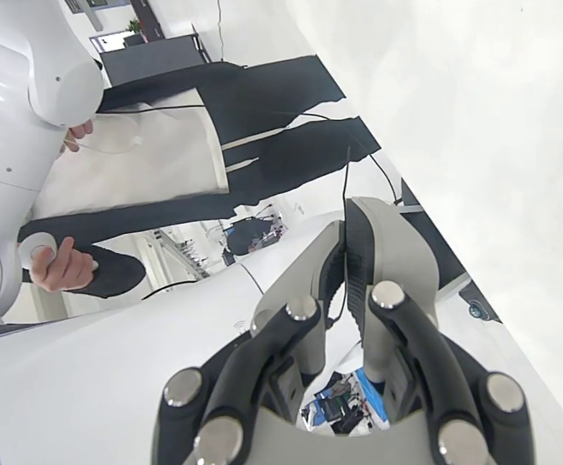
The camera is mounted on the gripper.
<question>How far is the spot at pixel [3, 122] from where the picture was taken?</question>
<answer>44.3 centimeters</answer>
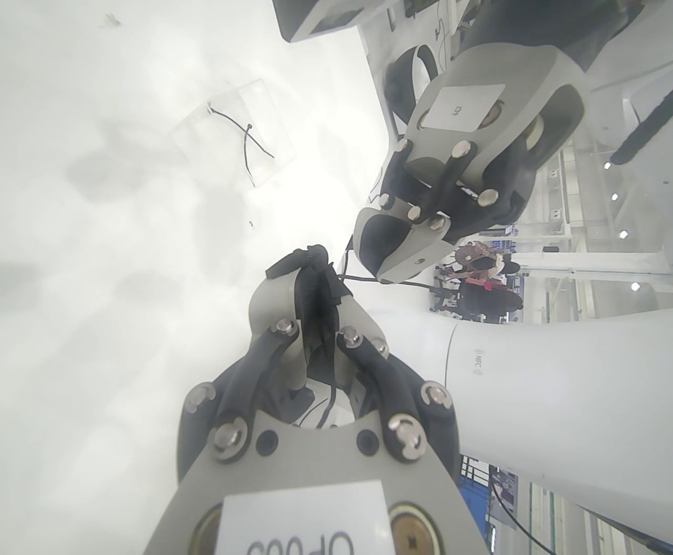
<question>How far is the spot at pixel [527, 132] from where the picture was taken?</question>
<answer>10.0 centimeters</answer>
